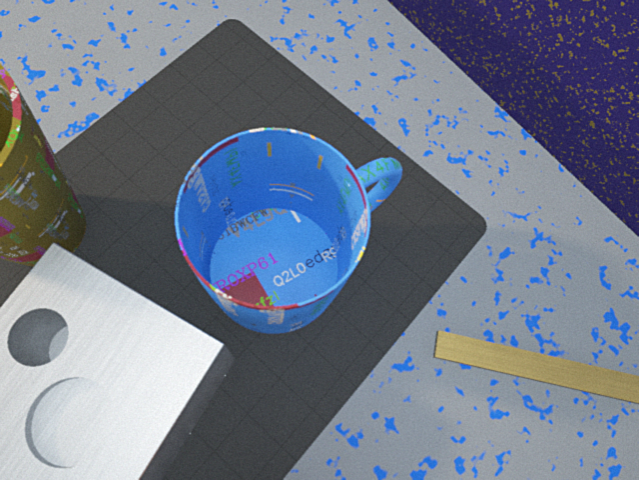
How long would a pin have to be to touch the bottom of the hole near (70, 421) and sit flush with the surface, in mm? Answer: Around 6mm.
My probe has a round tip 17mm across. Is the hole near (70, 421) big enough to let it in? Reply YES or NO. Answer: YES.
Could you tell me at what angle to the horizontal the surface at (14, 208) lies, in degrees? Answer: Around 83°.
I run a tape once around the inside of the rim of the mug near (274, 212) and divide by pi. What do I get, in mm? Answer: Around 84mm.
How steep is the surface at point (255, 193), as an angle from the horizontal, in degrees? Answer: Around 87°.
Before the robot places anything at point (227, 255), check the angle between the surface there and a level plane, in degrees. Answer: Around 0°.
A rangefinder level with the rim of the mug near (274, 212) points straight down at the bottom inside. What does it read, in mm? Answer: Around 90mm.
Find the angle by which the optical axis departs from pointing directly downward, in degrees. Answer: Around 19°.
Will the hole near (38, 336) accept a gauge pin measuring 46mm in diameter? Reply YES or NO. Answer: NO.
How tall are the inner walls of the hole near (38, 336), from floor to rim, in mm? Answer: Around 43mm.
